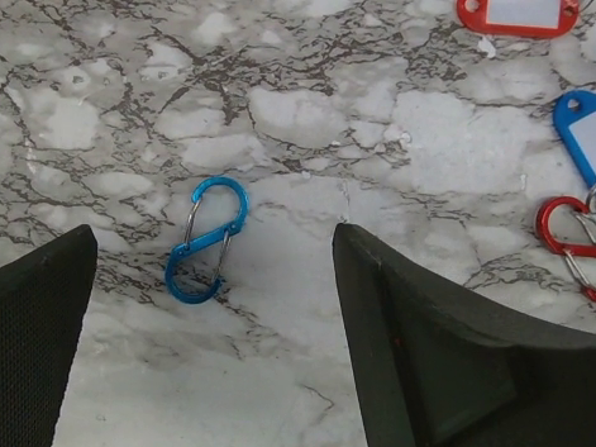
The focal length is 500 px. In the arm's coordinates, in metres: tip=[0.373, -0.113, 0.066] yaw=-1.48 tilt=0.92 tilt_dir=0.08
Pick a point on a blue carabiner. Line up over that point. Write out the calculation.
Blue carabiner: at (190, 246)
Where the gripper would land: (217, 225)
Error right in the picture ≈ -0.011 m
Error up in the picture ≈ -0.007 m
Picture right, in the arm's axes = (cos(yaw), sin(yaw)) = (cos(-1.48), sin(-1.48)) = (0.091, -0.996)
Picture up, in the arm's axes = (-sin(yaw), cos(yaw)) = (0.996, 0.091)
Move = error right × picture right + error up × picture up = -0.011 × (0.091, -0.996) + (-0.007) × (0.996, 0.091) = (-0.008, 0.010) m
New position = tip + move = (0.373, -0.113) + (-0.008, 0.010) = (0.365, -0.103) m
Distance to move = √((-0.008)² + 0.010²) = 0.013 m
Lined up to begin with (within 0.02 m)? 0.013 < 0.02, so yes
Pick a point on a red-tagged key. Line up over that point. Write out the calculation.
Red-tagged key: at (516, 8)
Where the gripper would land: (217, 225)
Error right in the picture ≈ 0.123 m
Error up in the picture ≈ 0.088 m
Picture right, in the arm's axes = (cos(yaw), sin(yaw)) = (cos(-1.48), sin(-1.48)) = (0.091, -0.996)
Picture up, in the arm's axes = (-sin(yaw), cos(yaw)) = (0.996, 0.091)
Move = error right × picture right + error up × picture up = 0.123 × (0.091, -0.996) + 0.088 × (0.996, 0.091) = (0.099, -0.114) m
New position = tip + move = (0.373, -0.113) + (0.099, -0.114) = (0.472, -0.227) m
Distance to move = √(0.099² + (-0.114)²) = 0.151 m
Lined up to begin with (within 0.02 m)? 0.151 ≥ 0.02, so no
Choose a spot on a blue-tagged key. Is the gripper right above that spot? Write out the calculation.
Blue-tagged key: at (592, 136)
Where the gripper would land: (217, 225)
Error right in the picture ≈ 0.154 m
Error up in the picture ≈ 0.036 m
Picture right, in the arm's axes = (cos(yaw), sin(yaw)) = (cos(-1.48), sin(-1.48)) = (0.091, -0.996)
Picture up, in the arm's axes = (-sin(yaw), cos(yaw)) = (0.996, 0.091)
Move = error right × picture right + error up × picture up = 0.154 × (0.091, -0.996) + 0.036 × (0.996, 0.091) = (0.050, -0.150) m
New position = tip + move = (0.373, -0.113) + (0.050, -0.150) = (0.423, -0.263) m
Distance to move = √(0.050² + (-0.150)²) = 0.158 m
Lined up (within 0.02 m)? 0.158 ≥ 0.02, so no
